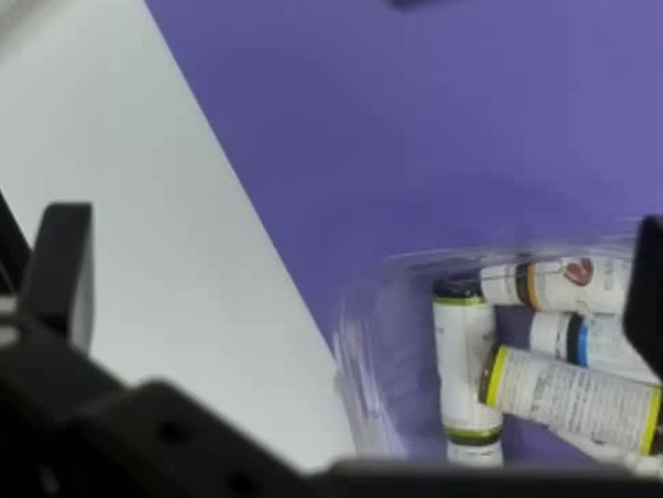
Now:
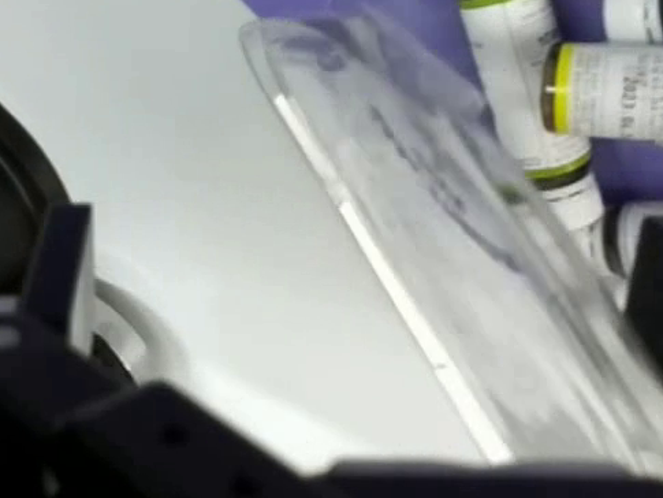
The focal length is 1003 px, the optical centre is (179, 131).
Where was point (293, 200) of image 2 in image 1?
[257, 394]
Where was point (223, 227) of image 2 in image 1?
hidden
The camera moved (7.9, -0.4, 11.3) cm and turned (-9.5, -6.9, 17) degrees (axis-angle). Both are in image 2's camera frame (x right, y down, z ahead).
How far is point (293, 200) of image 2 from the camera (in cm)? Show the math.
In image 1: (257, 394)
Lens distortion: small
With the camera's turn undone = (257, 394) rotated by (9.5, 6.9, -17) degrees = (424, 176)
Disparity in x = 424 - 293 = 131 px
Pixels from centre = 424 - 179 = 245 px
Depth = (focal length * move right - pixels from centre * move ahead) / disparity = (1003 * 7.9 - 245 * 11.3) / 131 = (7923.7 - 2768.5) / 131 = 5155.2 / 131 = 39.4 cm
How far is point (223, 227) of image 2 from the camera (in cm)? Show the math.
In image 1: hidden, so can't triangulate
Depth: about 43.2 cm
